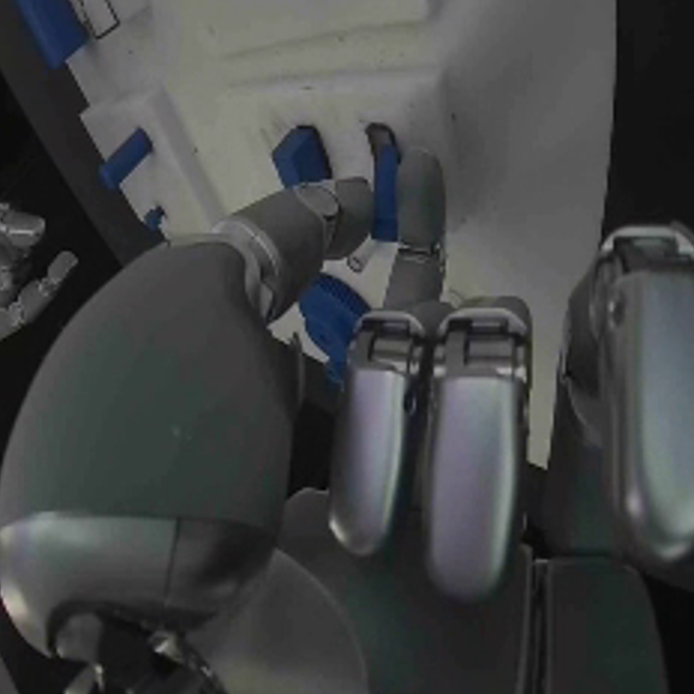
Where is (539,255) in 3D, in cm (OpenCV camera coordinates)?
(7.1, -2.5, 14.0)

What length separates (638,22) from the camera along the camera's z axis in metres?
0.07

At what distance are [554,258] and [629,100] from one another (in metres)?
0.06

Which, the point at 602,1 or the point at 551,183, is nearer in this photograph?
the point at 602,1

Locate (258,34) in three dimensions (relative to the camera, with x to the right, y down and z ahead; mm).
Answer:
(-33, -94, 133)

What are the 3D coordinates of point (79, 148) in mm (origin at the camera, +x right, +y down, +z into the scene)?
(-319, -180, 396)

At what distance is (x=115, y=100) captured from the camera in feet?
0.79

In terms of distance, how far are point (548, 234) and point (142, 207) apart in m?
0.32

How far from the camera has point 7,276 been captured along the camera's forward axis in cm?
25.4

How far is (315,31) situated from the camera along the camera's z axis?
11.9 centimetres

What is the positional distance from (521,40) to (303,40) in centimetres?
8.0

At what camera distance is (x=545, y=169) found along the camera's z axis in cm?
11.6

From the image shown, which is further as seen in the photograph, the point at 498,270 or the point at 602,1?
the point at 498,270

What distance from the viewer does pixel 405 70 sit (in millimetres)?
119

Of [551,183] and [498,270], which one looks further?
[498,270]

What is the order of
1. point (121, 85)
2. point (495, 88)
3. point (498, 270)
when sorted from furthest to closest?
point (121, 85)
point (498, 270)
point (495, 88)

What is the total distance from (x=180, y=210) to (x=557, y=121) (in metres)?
0.25

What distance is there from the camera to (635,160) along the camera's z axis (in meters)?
0.10

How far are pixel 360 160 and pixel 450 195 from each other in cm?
3.6

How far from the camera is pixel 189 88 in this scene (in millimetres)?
192

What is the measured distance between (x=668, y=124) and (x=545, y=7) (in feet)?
0.14

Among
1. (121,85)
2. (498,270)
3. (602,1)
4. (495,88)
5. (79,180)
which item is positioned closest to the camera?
(602,1)

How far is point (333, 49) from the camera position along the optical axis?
13.0 cm
